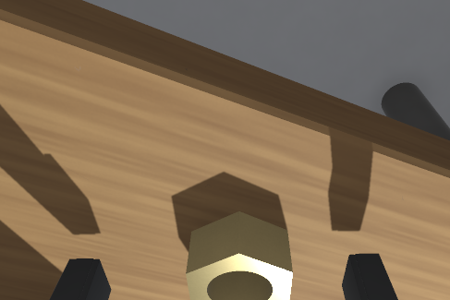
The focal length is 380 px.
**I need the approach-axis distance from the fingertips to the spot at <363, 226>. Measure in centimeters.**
about 1.5 cm

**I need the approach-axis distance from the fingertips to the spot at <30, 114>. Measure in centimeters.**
about 1.5 cm

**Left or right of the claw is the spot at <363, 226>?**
right

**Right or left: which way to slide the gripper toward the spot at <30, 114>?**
left

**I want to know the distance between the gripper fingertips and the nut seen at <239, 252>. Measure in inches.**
about 0.7 in

